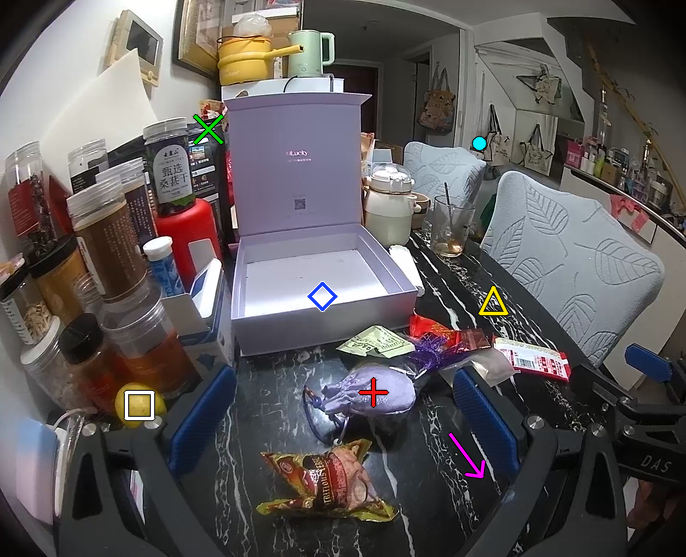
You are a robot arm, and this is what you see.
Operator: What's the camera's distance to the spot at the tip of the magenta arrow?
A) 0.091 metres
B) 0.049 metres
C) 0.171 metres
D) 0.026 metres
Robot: C
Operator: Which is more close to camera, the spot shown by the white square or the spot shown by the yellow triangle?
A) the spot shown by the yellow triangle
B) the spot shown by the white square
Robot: B
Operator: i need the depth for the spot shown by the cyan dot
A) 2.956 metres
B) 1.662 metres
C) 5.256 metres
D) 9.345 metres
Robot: B
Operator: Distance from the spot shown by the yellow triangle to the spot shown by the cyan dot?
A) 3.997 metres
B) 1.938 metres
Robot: B
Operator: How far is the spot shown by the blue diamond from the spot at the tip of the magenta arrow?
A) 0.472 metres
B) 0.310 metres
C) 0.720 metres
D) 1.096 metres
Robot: B
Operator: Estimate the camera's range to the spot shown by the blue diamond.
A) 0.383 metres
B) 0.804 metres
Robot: A
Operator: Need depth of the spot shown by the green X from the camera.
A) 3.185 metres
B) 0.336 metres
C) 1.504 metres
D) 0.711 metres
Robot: B
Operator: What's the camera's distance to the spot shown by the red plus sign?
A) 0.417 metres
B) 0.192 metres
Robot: B
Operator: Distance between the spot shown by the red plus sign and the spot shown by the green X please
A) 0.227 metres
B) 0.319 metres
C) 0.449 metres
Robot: C
